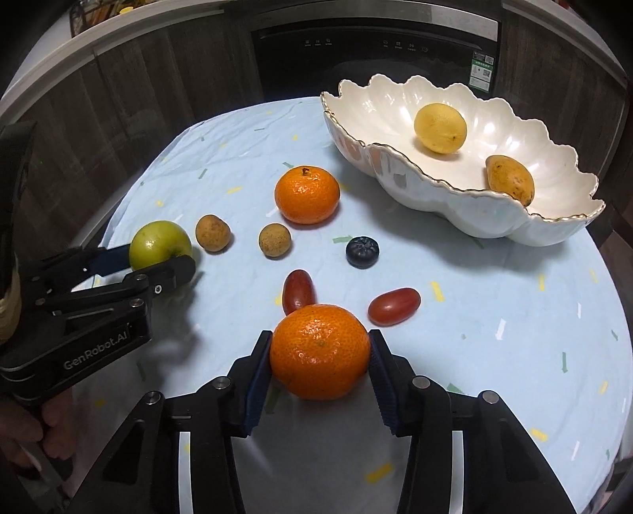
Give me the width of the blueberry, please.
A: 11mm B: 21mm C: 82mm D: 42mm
B
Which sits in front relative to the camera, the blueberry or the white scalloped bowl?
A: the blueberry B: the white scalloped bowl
B
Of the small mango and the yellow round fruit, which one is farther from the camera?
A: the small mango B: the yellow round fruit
B
